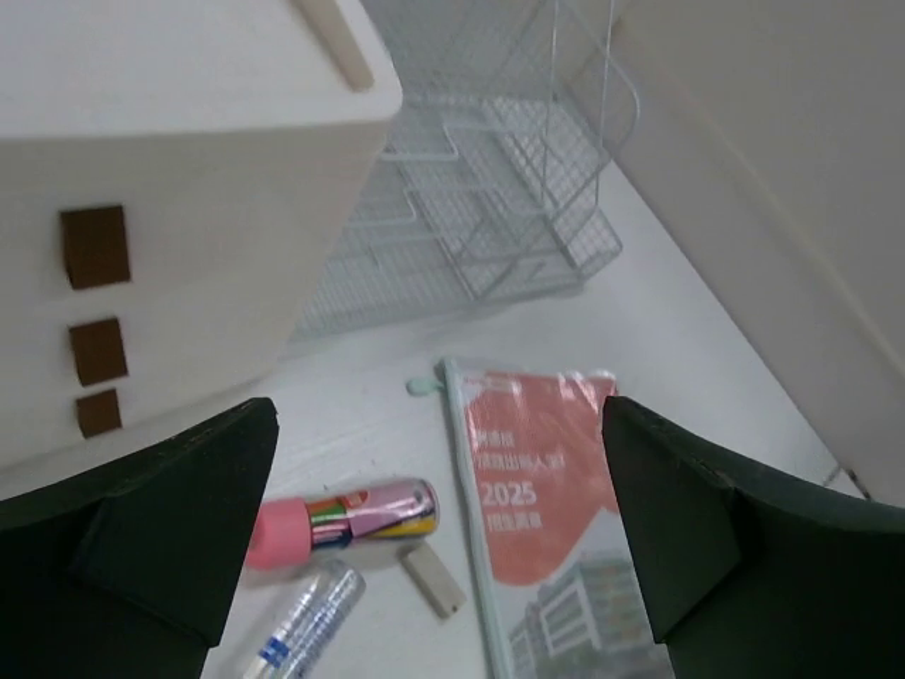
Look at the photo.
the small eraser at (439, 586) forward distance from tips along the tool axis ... 4 cm
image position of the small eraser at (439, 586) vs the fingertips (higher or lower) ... lower
